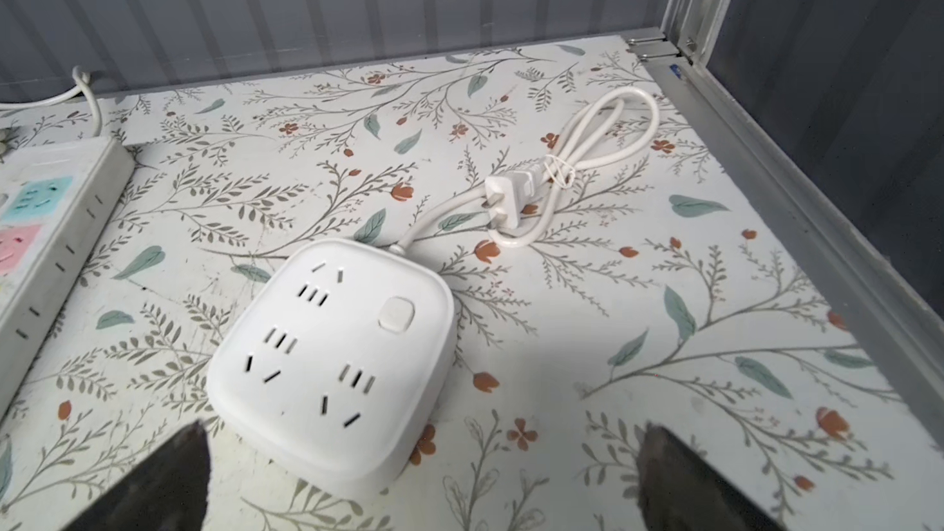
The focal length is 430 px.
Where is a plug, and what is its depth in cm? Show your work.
Location: (509, 188)
Endpoints: (510, 230), (511, 171)
Size in pixels = √((511 - 510)² + (230 - 171)²) = 59 px
Real size ≈ 3.4 cm
Distance = focal length · real size / size in pixels = 430 · 3.4 / 59 = 24.8 cm
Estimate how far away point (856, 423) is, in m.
0.181
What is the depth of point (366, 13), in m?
0.435
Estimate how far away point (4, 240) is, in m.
0.269
